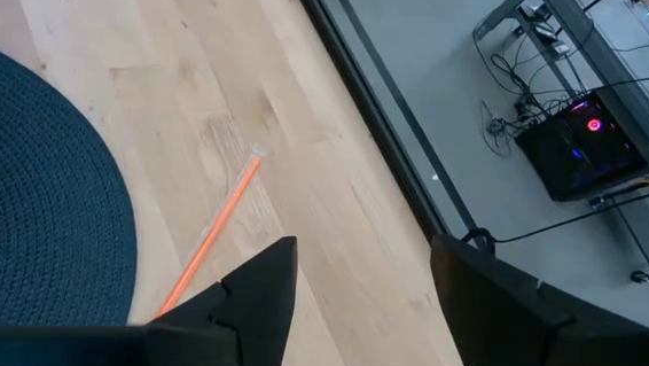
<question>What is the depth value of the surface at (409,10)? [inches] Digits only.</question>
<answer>94.2</answer>
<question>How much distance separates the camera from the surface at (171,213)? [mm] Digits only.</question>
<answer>303</answer>
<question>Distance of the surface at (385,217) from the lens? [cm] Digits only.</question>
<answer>40.5</answer>
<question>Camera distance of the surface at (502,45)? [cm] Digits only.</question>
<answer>277.4</answer>
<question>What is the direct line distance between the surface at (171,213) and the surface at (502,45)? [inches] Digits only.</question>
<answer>120.8</answer>
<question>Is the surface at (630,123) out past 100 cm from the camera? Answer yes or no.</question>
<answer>yes</answer>
